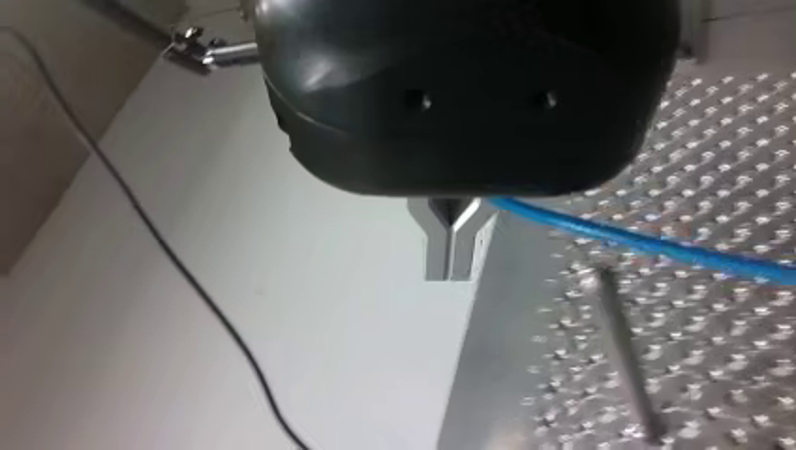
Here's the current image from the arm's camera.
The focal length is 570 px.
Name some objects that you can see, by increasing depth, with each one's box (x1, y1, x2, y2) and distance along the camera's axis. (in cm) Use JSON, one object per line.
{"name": "metal rod", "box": [582, 268, 665, 442], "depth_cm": 18.6}
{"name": "textured metal sheet", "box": [516, 73, 796, 448], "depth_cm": 36.5}

